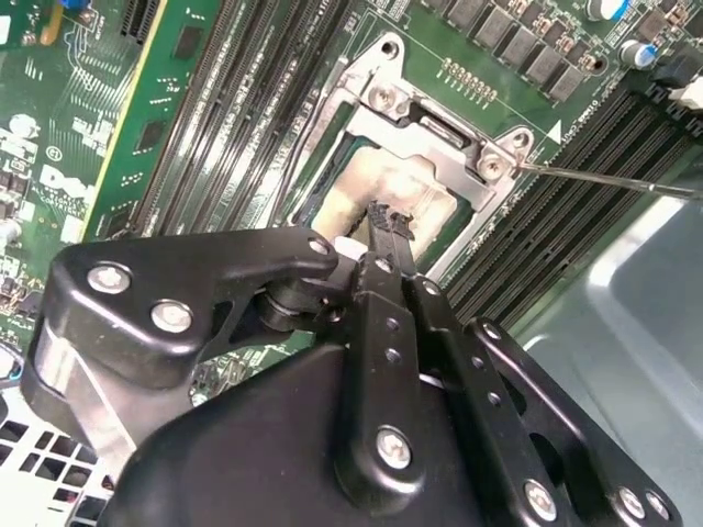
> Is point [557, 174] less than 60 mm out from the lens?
no
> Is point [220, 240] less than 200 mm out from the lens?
yes
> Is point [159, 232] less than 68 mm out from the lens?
no
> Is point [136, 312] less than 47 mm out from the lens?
no
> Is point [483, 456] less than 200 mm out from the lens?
yes
